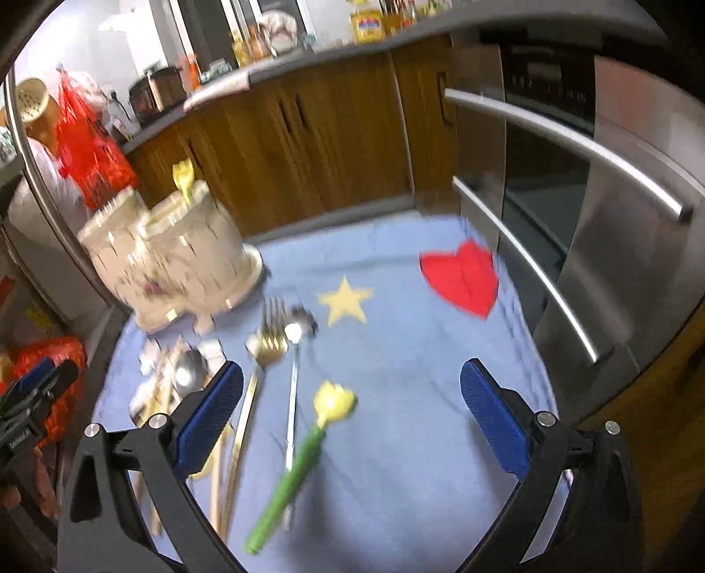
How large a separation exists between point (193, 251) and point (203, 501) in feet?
0.655

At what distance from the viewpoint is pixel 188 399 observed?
2.98 inches

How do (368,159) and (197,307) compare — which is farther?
(368,159)

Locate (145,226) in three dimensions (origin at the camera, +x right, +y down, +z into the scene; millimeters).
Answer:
(-194, -59, 199)

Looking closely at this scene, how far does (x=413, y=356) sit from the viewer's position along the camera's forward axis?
0.183m

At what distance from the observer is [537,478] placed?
1.59 inches

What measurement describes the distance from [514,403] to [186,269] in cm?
23.9

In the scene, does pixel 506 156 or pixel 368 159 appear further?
pixel 368 159

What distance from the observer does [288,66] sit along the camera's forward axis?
692 millimetres

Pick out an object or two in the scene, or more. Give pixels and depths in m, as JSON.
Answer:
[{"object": "fork", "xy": [260, 357], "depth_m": 0.214}, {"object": "holder", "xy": [176, 260], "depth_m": 0.194}, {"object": "tulip utensil", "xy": [299, 462], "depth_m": 0.142}, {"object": "small spoon", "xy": [291, 383], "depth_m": 0.191}]

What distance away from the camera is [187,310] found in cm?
25.0

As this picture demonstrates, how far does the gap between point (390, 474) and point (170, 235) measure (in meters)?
0.235

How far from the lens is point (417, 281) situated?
230mm

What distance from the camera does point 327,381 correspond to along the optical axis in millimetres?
186

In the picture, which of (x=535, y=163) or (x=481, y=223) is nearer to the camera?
(x=535, y=163)

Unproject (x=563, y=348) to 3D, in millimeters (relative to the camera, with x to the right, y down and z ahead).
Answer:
(324, 90, 309)

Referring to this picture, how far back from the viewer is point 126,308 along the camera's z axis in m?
0.473

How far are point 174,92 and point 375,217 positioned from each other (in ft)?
3.790
